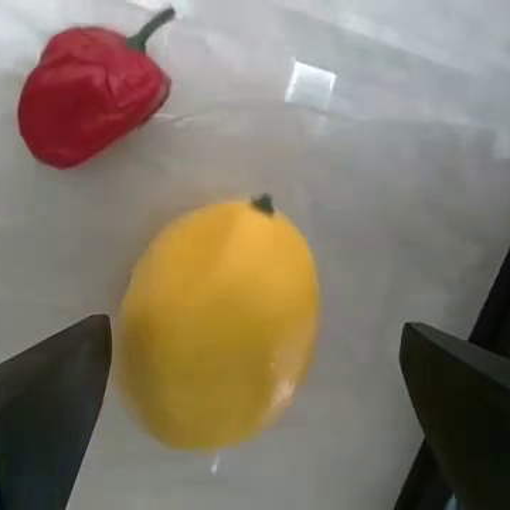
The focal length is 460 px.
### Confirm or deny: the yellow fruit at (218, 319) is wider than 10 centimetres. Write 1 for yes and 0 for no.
0

